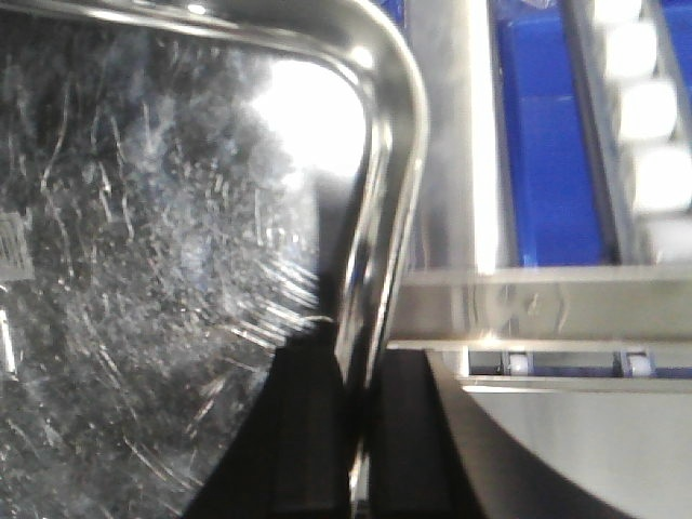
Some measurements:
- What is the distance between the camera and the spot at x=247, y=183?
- 14.2 centimetres from the camera.
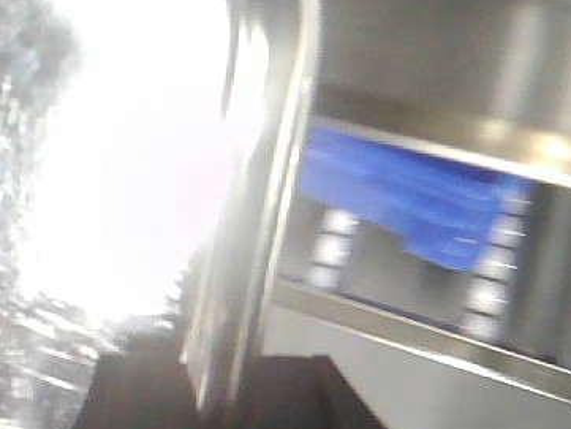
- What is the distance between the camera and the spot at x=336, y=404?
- 9.7 centimetres from the camera.
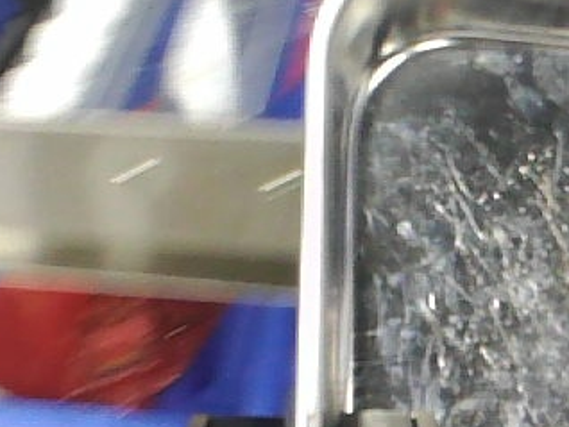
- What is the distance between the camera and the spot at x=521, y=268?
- 15.3 centimetres from the camera.
